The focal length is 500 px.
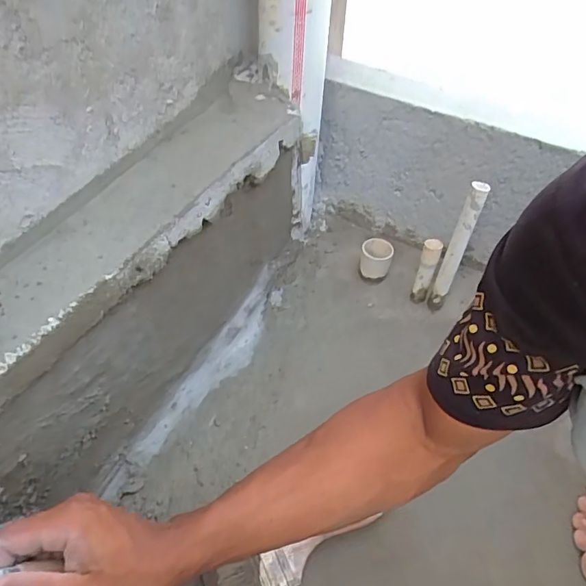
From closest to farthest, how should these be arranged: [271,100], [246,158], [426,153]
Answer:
1. [246,158]
2. [271,100]
3. [426,153]

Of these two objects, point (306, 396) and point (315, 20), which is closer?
point (315, 20)

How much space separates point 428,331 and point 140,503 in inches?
17.16

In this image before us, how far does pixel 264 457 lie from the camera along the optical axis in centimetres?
58.5

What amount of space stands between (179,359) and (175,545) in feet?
0.846

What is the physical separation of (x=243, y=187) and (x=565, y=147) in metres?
0.392

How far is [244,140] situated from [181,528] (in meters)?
0.396

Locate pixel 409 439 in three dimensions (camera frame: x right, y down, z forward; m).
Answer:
(0.096, 0.120, 0.407)

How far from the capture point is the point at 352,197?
813mm

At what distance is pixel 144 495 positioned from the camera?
0.544 meters

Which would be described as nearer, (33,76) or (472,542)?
(33,76)

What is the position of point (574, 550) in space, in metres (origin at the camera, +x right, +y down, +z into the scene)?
(0.296, 0.270, 0.523)

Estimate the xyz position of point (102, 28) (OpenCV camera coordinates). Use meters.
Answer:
(-0.161, -0.224, 0.421)

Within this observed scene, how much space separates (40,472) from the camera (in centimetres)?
43.7

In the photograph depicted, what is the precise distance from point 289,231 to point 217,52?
282 millimetres

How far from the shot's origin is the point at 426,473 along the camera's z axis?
1.350 ft

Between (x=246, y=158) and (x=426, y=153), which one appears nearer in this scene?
(x=246, y=158)

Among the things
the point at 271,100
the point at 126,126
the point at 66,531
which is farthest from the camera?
the point at 271,100

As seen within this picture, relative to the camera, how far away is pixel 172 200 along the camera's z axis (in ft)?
1.607

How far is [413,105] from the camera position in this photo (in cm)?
65.8

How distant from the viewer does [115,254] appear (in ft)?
1.438

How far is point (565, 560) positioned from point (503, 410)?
12.03 inches

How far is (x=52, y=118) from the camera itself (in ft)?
1.365
